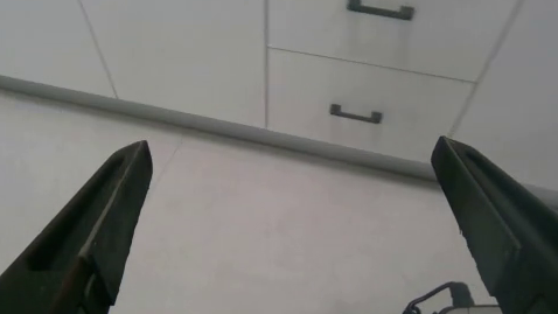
Checking: how far is the surface at 454,8 from my camera right now (inches)? Reply in plain English. -> Roughly 21.3 inches from the viewpoint.
Work out how far the drawer fronts at 372,60 is from the camera's viewpoint. [inches] Reply in plain English. -> Approximately 24.6 inches.
So how far away from us is the surface at 256,39 in this picture (inches)? Reply in plain English. -> The depth is 25.8 inches.
Please tell me whether the surface at 227,77 or the surface at 306,169 is farther from the camera. Reply in plain English. -> The surface at 306,169 is the farther one.
distance camera the surface at 397,119
[inches] Reply in plain English. -> Approximately 27.5 inches.
How far does the camera sit from the surface at 269,48 (inches)? Reply in plain English. -> Roughly 26.0 inches from the viewpoint.
